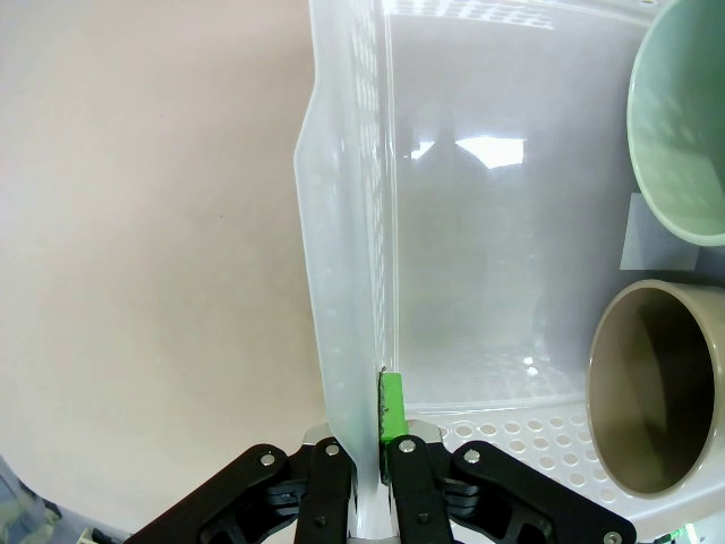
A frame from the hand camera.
Prompt: Relative to the mint green cup at pixel (680,126), how far back does the tan cup at pixel (656,392) sit? Answer in a sentence.
Response: From the viewpoint, the tan cup at pixel (656,392) is farther than the mint green cup at pixel (680,126) by approximately 2.9 centimetres.

Prompt: Relative to the spot at (496,270), how far back does the spot at (71,491) sit? Answer in a sentence.
Response: From the viewpoint, the spot at (71,491) is farther than the spot at (496,270) by approximately 12.2 centimetres.

Prompt: How far off is the mint green cup at pixel (680,126) from the tan cup at pixel (656,392)? Answer in a sentence.
Response: The tan cup at pixel (656,392) and the mint green cup at pixel (680,126) sit about 13.5 centimetres from each other.

